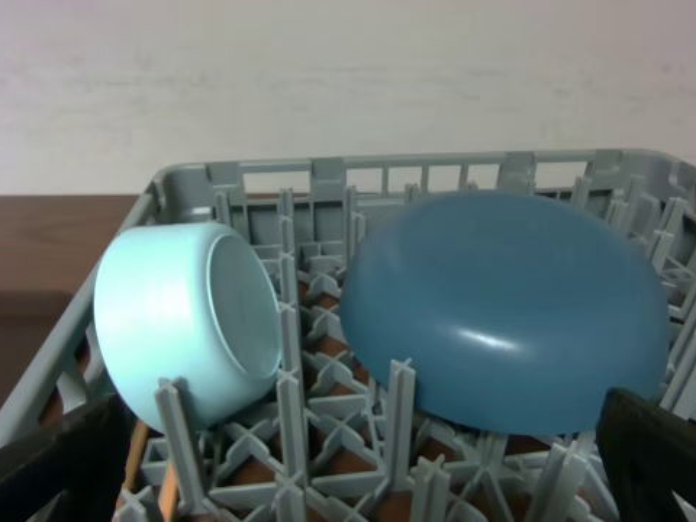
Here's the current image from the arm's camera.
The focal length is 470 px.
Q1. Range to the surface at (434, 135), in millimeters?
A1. 584

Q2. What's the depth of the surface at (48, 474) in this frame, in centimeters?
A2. 7

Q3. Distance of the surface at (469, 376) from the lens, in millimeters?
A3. 220

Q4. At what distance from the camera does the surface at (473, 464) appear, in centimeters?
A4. 25

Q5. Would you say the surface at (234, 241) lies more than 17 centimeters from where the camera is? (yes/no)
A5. Yes.

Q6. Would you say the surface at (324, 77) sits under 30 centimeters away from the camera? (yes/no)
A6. No.

